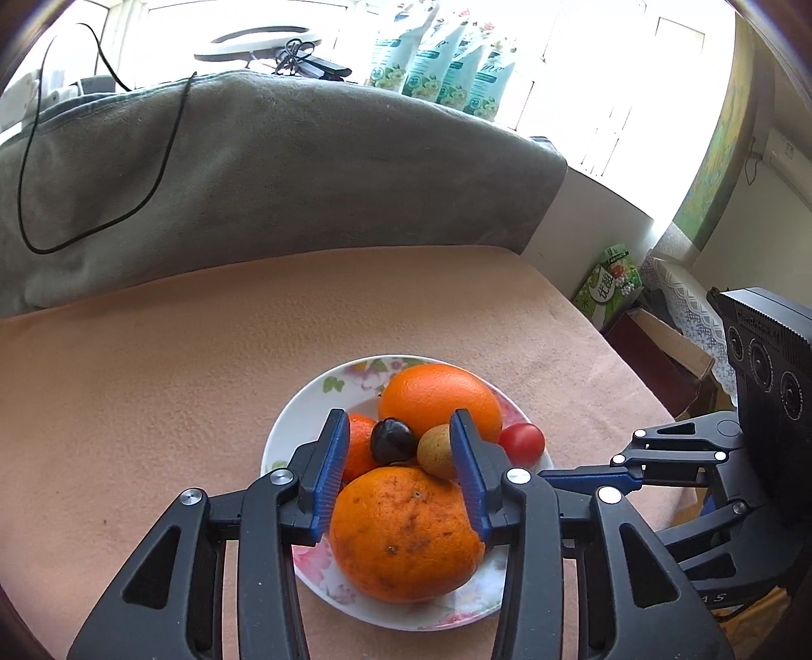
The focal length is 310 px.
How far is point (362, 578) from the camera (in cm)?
9.9
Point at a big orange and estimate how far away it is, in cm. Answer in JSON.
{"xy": [421, 395], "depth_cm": 16.6}
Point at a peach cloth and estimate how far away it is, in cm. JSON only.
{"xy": [139, 395], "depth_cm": 16.6}
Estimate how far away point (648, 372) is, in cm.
59.5
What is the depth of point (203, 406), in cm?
18.2
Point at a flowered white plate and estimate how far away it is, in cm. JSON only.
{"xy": [353, 386], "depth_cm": 20.5}
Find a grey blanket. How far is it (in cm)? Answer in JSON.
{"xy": [277, 166], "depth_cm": 21.4}
